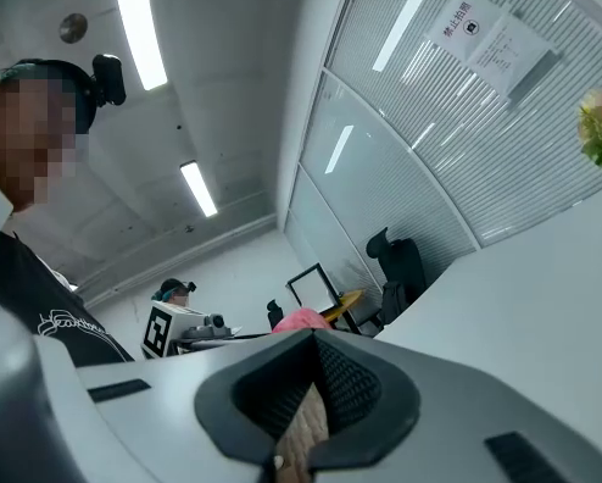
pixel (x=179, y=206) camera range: 372 centimetres
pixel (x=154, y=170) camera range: 272 centimetres
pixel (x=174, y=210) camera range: 373 centimetres
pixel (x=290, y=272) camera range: 425 centimetres
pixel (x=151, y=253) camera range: 397 centimetres
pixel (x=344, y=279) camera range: 255 centimetres
